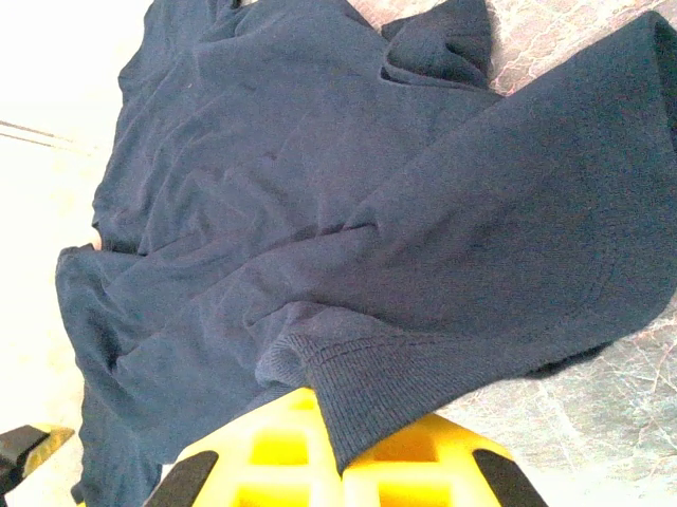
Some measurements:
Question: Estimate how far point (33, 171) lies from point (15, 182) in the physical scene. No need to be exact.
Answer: 4 cm

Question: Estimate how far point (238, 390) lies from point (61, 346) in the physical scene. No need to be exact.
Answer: 47 cm

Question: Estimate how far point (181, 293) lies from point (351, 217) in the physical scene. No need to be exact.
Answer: 19 cm

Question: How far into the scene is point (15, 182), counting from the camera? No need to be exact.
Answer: 72 cm

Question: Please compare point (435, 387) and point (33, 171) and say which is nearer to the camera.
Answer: Point (435, 387)

